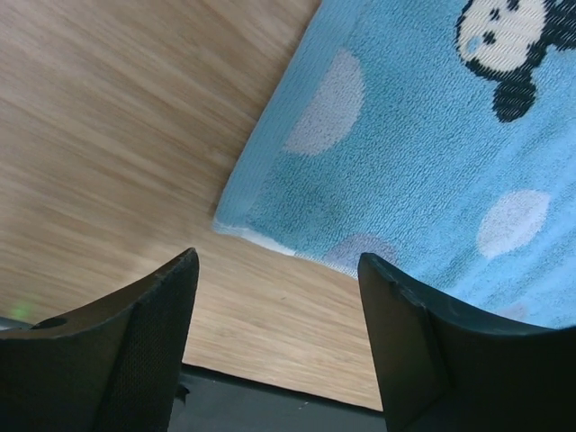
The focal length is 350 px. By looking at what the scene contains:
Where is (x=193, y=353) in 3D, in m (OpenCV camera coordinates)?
(-0.053, 0.076, 0.198)

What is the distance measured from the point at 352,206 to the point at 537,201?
0.107 m

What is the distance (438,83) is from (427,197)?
5.5cm

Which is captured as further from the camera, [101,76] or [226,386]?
[226,386]

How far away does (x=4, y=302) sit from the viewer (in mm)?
155

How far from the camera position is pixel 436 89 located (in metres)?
0.143

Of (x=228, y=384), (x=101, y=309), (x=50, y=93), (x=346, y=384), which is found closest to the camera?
(x=101, y=309)

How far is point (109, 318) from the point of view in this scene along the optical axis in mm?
79

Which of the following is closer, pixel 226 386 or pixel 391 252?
pixel 391 252

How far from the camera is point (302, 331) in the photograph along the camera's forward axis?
0.207 meters

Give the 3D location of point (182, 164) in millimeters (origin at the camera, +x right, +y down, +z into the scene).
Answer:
(-42, -21, 139)

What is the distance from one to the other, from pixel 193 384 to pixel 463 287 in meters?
0.174

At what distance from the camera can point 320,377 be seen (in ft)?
0.774

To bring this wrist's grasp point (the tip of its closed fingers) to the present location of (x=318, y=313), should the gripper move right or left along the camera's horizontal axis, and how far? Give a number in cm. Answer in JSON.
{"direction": "right", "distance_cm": 2.0}

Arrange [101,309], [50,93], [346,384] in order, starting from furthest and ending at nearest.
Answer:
[346,384] → [50,93] → [101,309]

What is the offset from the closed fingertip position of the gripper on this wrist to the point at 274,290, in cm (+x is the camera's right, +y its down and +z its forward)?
(-0.4, 2.0, 3.6)

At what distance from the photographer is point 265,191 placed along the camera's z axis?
152 millimetres

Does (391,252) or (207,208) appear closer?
(207,208)

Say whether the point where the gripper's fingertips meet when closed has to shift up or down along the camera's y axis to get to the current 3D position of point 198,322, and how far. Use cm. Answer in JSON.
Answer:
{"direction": "down", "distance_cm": 3.7}

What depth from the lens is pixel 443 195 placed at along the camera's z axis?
6.84 inches

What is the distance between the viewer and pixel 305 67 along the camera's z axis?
129 mm

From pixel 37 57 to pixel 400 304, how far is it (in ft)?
0.442

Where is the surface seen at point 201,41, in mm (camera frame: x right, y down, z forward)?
(-29, -59, 118)

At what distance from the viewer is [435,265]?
0.655ft

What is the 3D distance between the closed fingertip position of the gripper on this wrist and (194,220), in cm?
4.1

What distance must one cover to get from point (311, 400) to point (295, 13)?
237mm
